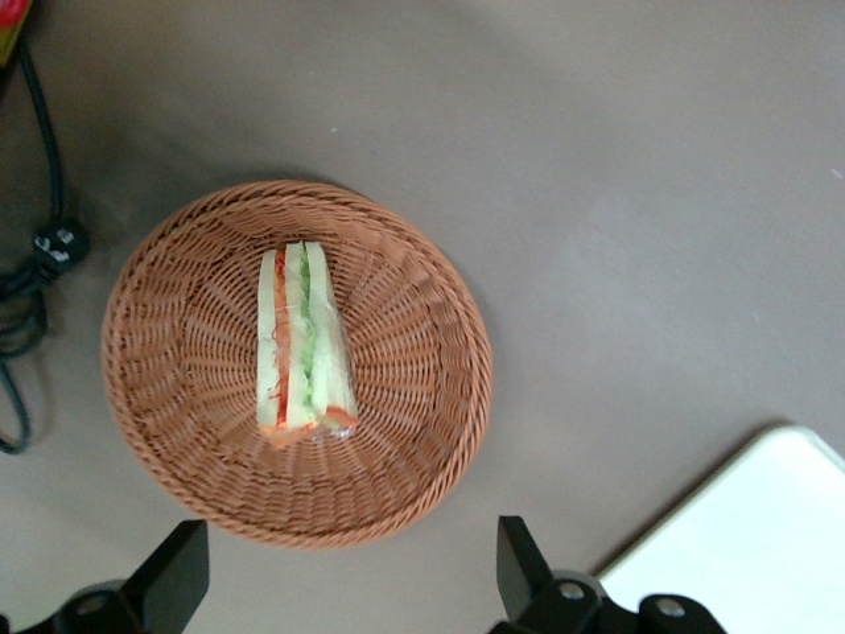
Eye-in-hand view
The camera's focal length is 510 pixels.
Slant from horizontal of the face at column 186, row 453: 59°
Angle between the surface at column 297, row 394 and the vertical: 42°
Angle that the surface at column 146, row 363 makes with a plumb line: 30°
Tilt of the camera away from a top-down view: 15°
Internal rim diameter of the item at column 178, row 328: 0.271 m
